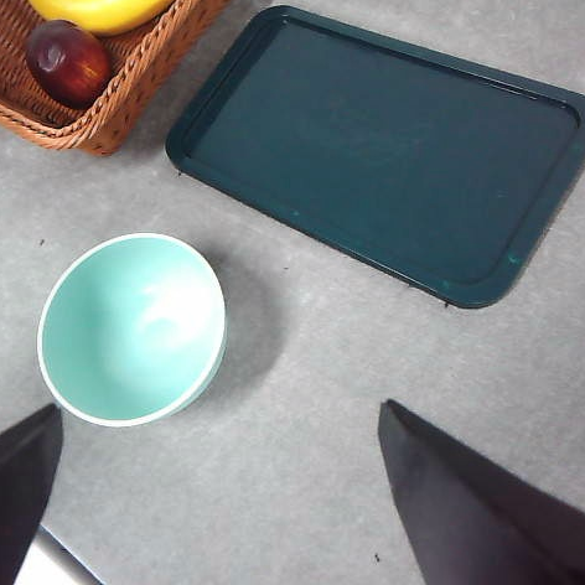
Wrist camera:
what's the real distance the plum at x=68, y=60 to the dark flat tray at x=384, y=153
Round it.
Approx. 0.25 meters
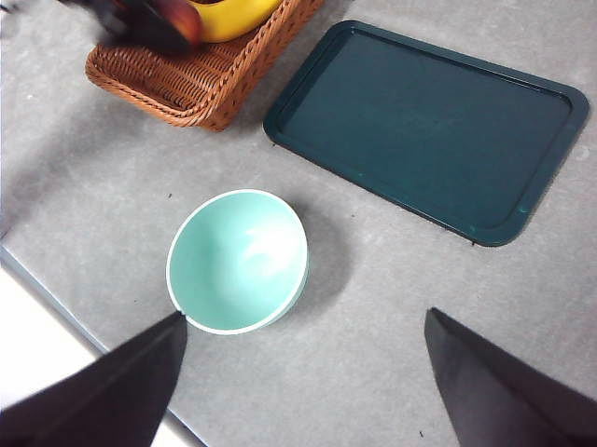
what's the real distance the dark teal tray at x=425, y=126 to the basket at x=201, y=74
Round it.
Approx. 0.26 meters
